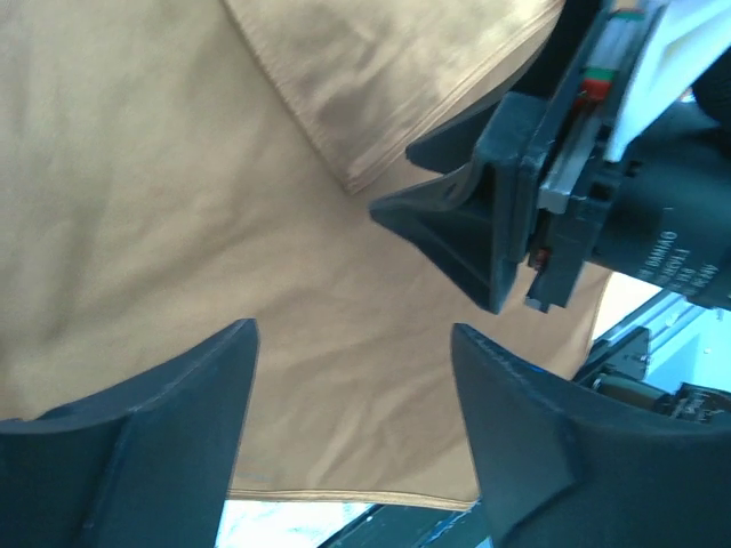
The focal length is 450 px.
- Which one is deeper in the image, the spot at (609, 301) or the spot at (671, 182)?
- The spot at (609, 301)
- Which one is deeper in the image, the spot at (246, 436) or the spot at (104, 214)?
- The spot at (246, 436)
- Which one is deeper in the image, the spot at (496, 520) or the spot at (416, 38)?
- The spot at (416, 38)
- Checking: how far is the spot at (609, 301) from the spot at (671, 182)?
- ~35.3 cm
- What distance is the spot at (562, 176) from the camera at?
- ~11.0 cm
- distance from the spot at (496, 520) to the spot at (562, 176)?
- ~8.4 cm
